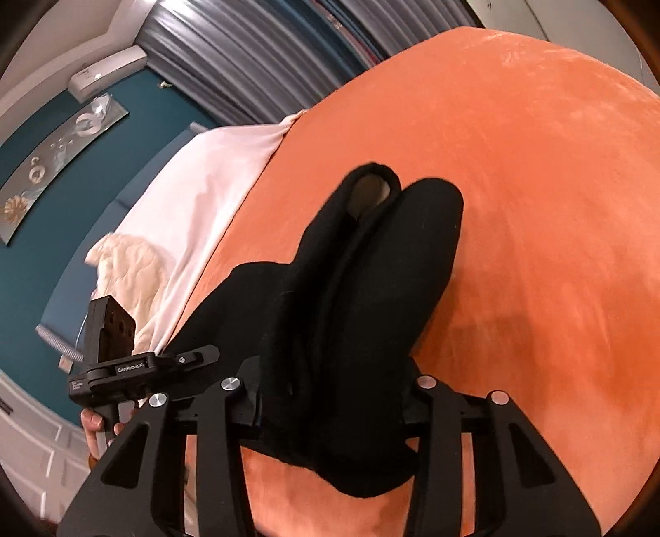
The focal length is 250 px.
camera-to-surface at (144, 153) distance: 160.3 cm
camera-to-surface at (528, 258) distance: 15.7 cm
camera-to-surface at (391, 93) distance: 58.9 cm
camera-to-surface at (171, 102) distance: 186.3 cm
